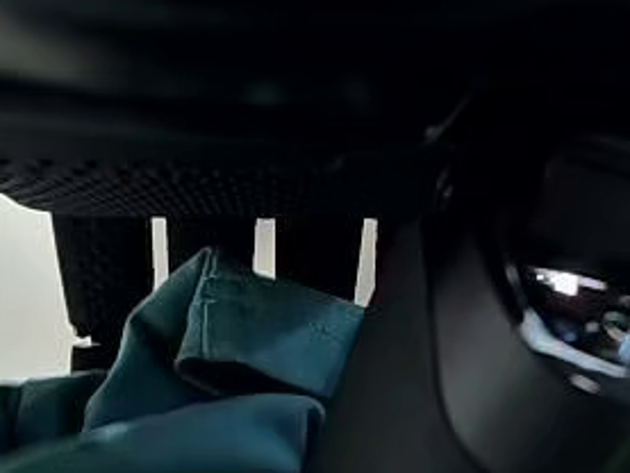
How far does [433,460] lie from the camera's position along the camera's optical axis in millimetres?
60

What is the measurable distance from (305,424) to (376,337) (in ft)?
0.087

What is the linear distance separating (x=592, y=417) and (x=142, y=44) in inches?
1.85

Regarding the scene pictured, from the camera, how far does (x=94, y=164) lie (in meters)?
0.072

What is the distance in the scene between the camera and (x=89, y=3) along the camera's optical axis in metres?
0.058

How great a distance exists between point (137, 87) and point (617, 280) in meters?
0.047

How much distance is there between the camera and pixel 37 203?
0.084 meters

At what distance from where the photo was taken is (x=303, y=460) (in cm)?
8.4

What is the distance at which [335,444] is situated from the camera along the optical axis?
7.2cm

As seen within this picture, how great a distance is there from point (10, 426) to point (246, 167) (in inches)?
2.25

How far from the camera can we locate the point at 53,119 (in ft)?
0.210

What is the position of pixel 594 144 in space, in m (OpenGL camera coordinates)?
(0.025, 0.008, -0.065)

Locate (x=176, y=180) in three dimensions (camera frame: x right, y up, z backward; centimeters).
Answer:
(-1.5, 0.6, -7.6)

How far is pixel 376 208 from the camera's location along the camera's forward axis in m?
0.075

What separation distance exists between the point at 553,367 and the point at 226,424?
1.86 inches

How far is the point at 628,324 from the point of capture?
0.060 m

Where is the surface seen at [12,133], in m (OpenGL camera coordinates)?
(-0.028, 0.010, -0.065)

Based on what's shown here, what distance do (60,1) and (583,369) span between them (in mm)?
50
